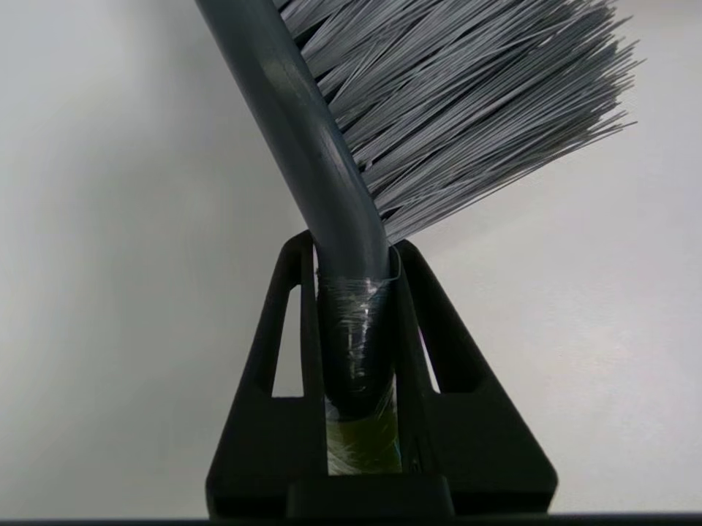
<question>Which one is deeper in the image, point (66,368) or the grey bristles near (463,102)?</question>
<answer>Point (66,368)</answer>
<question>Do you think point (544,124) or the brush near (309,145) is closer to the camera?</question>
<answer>The brush near (309,145)</answer>
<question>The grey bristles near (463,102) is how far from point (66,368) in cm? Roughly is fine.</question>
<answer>20 centimeters</answer>
